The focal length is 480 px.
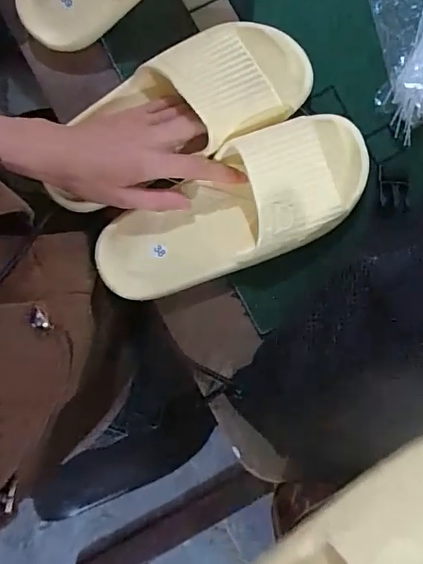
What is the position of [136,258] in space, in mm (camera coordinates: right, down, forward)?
(-63, -24, 422)

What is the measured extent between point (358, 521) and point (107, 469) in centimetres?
45.5

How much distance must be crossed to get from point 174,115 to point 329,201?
14.8cm

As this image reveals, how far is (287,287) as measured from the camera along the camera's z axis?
430 millimetres

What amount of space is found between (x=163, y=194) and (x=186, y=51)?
122 mm

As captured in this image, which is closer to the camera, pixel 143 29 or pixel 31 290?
pixel 31 290

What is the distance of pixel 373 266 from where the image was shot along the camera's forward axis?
40.4cm

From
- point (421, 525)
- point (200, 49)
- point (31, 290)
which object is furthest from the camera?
point (200, 49)

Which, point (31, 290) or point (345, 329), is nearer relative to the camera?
point (31, 290)

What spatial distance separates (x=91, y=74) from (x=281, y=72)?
0.581 ft

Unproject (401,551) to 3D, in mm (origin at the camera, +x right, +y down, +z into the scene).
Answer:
(93, 127, 250)

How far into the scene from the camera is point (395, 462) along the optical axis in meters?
0.280

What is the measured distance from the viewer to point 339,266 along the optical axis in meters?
0.412

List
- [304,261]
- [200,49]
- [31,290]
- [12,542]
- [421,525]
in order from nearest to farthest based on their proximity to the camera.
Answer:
[421,525]
[31,290]
[200,49]
[304,261]
[12,542]

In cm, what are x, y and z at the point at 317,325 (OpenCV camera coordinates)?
(9.4, 3.4, 42.4)

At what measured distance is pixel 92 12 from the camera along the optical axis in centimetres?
39.6

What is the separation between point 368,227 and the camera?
41.2cm

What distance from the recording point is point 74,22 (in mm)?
402

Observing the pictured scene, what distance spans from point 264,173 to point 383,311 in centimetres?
15.6

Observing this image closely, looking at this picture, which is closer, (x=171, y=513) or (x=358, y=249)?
(x=358, y=249)

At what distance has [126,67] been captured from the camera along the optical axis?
423mm

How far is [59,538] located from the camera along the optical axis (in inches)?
47.34
